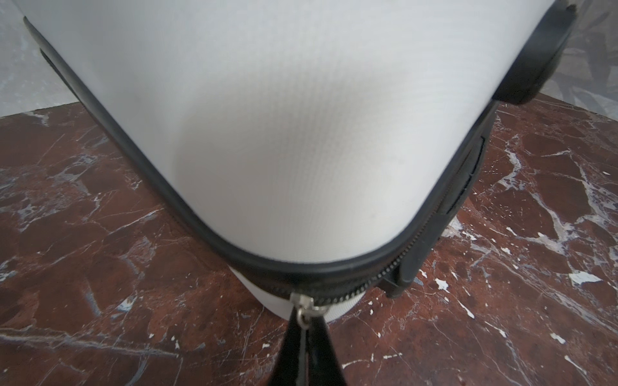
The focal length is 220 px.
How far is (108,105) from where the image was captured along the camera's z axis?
3.25 inches

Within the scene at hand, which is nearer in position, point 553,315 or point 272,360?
point 272,360

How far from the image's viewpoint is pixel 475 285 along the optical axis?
18.6cm

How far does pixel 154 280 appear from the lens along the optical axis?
0.578 feet

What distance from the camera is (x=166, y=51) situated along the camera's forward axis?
0.154ft

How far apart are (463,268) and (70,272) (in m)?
0.34

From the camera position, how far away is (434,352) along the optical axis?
0.15 metres

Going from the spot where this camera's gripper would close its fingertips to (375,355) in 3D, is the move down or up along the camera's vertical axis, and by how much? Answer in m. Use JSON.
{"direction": "down", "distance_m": 0.056}

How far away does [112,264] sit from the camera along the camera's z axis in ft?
0.60

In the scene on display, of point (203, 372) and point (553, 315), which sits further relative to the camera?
point (553, 315)

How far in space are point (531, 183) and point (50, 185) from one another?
0.56m

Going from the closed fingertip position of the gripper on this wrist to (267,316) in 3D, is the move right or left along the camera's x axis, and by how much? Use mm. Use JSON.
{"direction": "left", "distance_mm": 30}

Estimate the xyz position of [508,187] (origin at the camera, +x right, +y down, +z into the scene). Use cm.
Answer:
(24.7, -0.6, 26.6)

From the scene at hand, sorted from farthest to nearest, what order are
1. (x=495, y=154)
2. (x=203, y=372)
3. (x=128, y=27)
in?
(x=495, y=154) > (x=203, y=372) > (x=128, y=27)

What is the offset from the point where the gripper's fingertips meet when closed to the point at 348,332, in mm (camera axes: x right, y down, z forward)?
(30, 45, 65)

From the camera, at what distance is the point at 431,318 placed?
0.549 ft

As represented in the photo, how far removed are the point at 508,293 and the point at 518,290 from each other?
11 millimetres

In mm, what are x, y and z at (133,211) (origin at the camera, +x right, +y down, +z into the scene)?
(-176, 18, 218)

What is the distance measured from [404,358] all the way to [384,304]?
0.111 feet

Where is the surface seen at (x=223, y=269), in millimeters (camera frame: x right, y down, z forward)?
(-72, 62, 184)

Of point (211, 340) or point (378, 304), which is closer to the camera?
point (211, 340)

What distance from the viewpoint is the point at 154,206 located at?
223mm

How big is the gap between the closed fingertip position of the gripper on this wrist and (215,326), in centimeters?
10.1

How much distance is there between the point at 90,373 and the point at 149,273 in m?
0.06

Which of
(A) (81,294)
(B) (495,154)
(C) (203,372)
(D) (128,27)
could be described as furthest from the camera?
(B) (495,154)

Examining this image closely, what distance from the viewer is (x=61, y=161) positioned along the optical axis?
25.9 cm

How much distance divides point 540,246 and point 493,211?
0.05 metres
